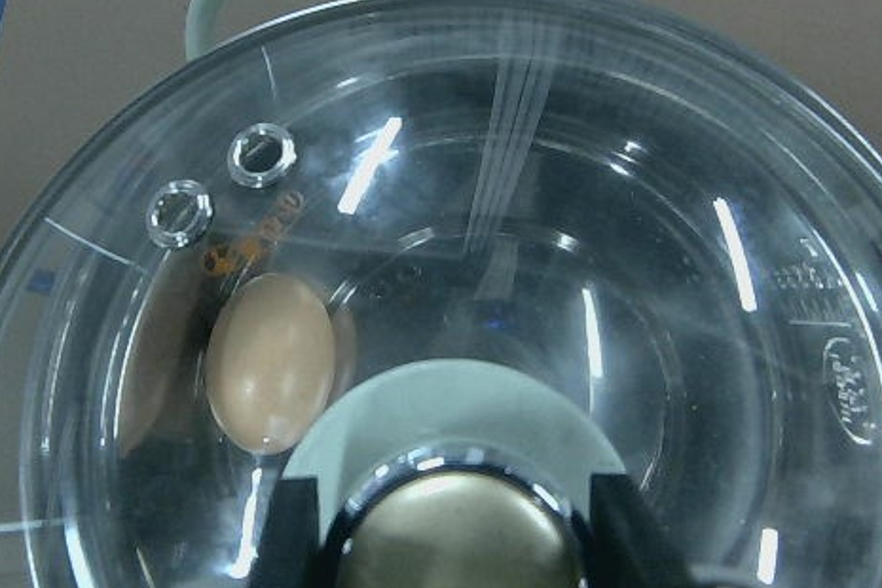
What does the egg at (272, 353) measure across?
Close to 41mm.
